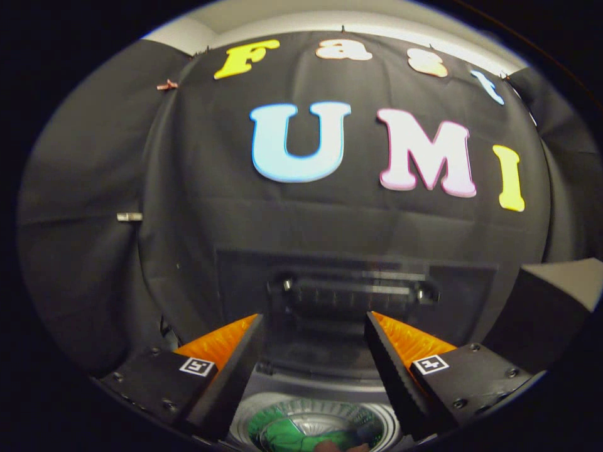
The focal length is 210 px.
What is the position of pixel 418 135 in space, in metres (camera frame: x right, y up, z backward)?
(0.358, 0.335, -0.513)

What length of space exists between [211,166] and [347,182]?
458mm

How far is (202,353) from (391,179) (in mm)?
601

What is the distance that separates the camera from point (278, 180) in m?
0.598

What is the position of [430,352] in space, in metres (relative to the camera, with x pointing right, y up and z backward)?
(0.064, -0.073, -0.069)

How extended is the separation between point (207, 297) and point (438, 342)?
77.7 centimetres

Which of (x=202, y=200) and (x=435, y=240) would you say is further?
(x=202, y=200)

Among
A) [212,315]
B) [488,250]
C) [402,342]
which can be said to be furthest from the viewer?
[212,315]

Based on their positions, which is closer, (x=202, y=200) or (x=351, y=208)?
(x=351, y=208)

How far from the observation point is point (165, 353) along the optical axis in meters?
0.064

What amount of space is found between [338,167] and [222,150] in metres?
0.400

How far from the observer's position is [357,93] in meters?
0.539

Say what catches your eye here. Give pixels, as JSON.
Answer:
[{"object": "dark handle bar", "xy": [352, 289]}, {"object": "round drum", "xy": [262, 422]}, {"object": "top-loading washing machine", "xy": [313, 383]}]

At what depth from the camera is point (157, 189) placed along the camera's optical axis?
69.0 centimetres

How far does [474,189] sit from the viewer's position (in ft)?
1.585

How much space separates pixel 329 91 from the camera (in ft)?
1.820

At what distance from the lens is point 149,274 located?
2.309 feet

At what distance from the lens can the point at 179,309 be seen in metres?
0.714
